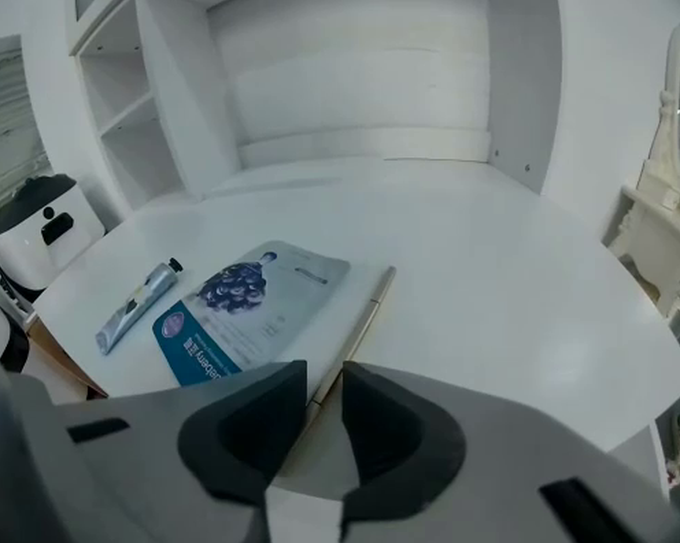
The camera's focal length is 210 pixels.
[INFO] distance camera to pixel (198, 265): 20.2 cm
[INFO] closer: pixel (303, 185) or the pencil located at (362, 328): the pencil located at (362, 328)
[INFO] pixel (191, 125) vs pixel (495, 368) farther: pixel (191, 125)
